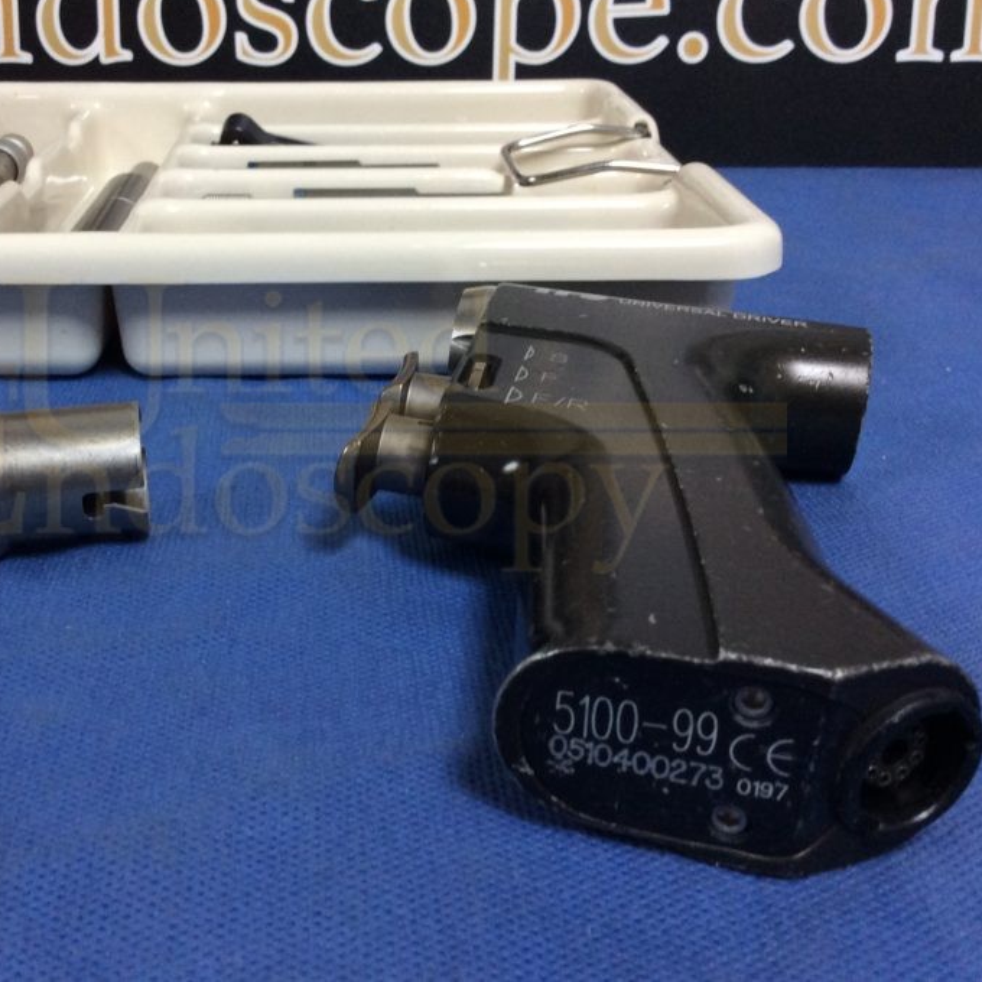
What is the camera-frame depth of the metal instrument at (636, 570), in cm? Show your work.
Opposite edges: (345, 448), (971, 779)
Actual size parallel to the image plane ≈ 10.9 cm
Size in the image = √((971 - 345)² + (779 - 448)²) = 708 px
Focal length ≈ 1360 px
Depth = focal length × actual size / size in the image = 1360 × 10.9 / 708 = 20.9 cm
